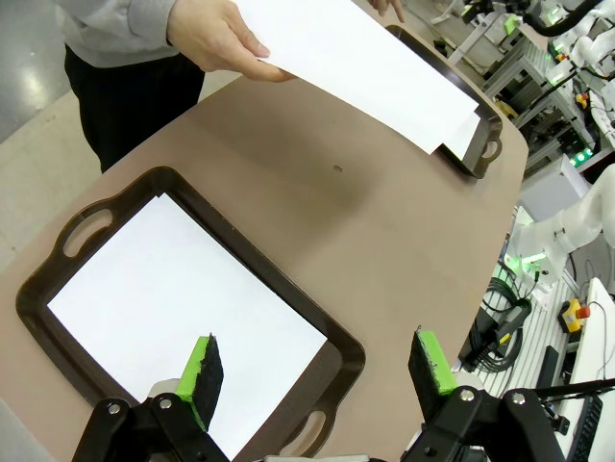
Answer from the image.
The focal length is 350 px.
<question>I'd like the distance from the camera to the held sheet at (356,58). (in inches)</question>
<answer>12.9 inches</answer>
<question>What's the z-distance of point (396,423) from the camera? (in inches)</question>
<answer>17.5 inches</answer>
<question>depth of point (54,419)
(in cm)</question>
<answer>30.0 centimeters</answer>
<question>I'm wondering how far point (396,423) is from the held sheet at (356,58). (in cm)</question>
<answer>48.0 centimeters</answer>
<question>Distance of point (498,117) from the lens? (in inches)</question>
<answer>30.4 inches</answer>
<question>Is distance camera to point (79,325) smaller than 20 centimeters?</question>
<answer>No</answer>
